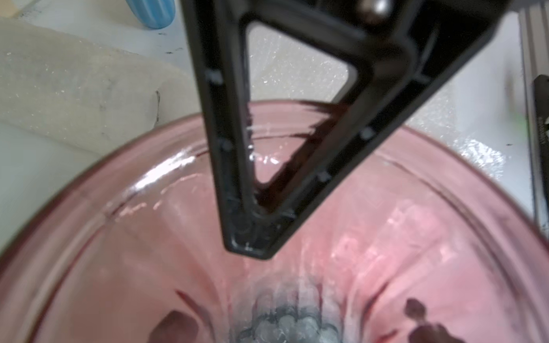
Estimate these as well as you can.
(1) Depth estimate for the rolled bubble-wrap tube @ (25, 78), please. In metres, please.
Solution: Looks like 0.253 m.
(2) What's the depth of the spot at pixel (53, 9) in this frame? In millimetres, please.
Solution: About 411 mm from the camera.
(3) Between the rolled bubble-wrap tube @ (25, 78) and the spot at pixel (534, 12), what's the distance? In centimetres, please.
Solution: ~71.3 cm
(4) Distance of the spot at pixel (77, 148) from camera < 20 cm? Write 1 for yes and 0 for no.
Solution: 0
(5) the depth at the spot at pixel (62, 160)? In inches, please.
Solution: About 12.0 in from the camera.
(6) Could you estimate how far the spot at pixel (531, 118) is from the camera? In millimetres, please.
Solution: 321 mm, roughly.
